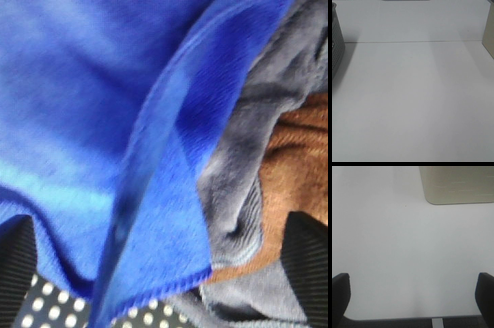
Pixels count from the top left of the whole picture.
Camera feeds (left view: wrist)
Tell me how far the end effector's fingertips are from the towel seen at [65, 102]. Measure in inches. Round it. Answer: The fingertips are 3 inches from the towel seen at [65, 102].
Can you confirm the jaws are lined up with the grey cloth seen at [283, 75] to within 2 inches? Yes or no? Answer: no
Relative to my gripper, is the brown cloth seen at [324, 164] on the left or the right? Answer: Right, no doubt.
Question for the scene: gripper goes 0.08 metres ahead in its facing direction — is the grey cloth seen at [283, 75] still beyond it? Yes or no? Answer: no
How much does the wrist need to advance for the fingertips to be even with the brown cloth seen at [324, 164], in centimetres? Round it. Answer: It's 4 centimetres.
